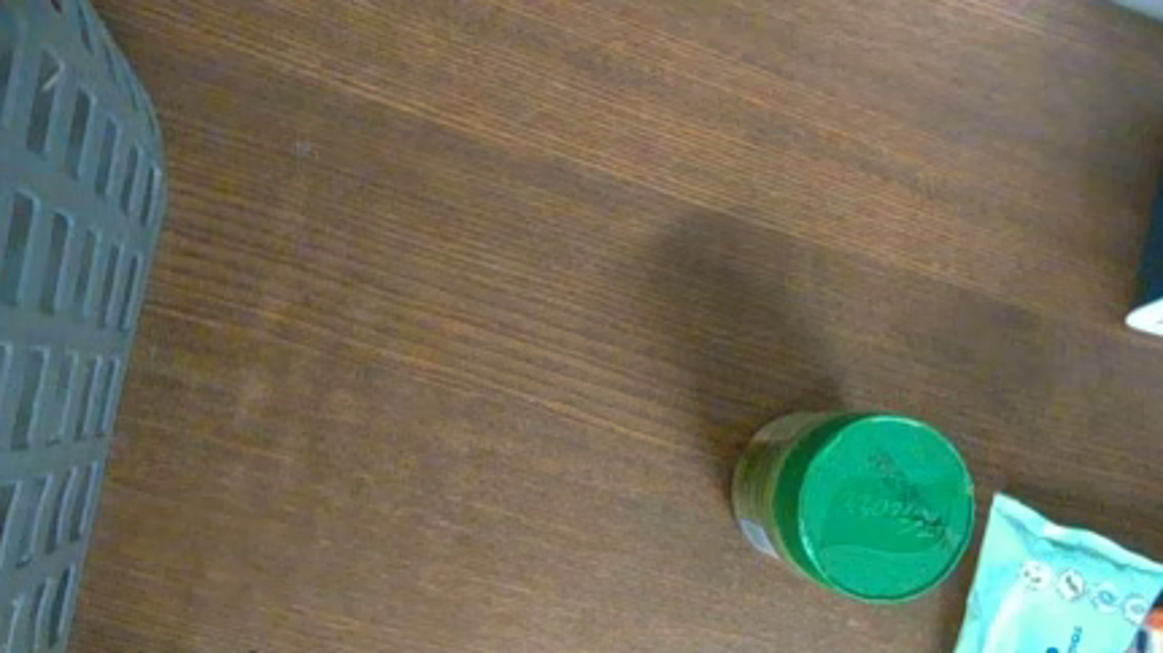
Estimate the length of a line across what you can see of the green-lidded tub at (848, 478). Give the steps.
Real size ≈ 6.2 cm
Edges: (815, 579), (896, 417)
Size in pixels = √((896 − 815)² + (579 − 417)²) = 181 px
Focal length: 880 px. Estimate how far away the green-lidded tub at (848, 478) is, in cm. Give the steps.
Distance from the camera = focal length × real size ÷ size in pixels = 880 × 6.2 ÷ 181 = 30.1 cm
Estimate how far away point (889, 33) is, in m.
0.39
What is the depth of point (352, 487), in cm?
35.9
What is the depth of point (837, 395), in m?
0.39
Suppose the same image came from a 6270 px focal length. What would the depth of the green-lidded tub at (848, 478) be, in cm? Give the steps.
Distance from the camera = focal length × real size ÷ size in pixels = 6270 × 6.2 ÷ 181 = 214.8 cm
